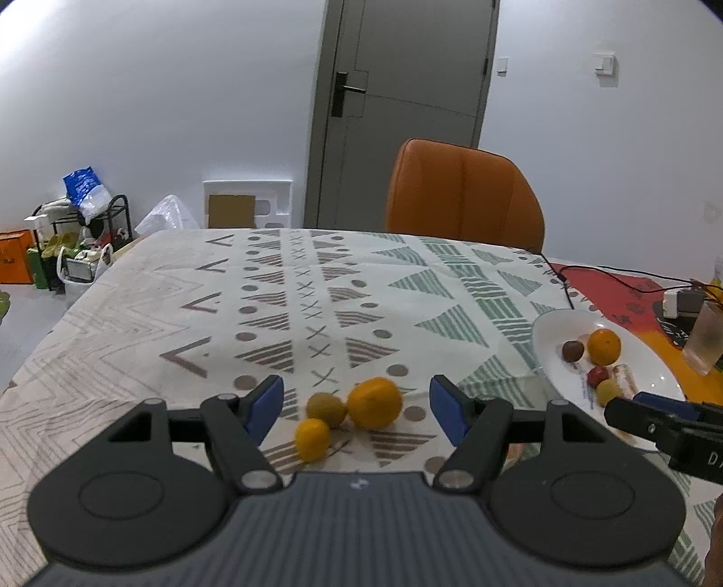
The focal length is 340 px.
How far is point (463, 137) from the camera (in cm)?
159.5
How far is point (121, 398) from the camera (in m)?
0.202
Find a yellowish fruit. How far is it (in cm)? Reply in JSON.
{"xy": [375, 400], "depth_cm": 21.4}
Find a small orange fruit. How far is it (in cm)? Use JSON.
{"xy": [603, 343], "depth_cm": 29.1}
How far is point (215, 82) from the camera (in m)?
1.258
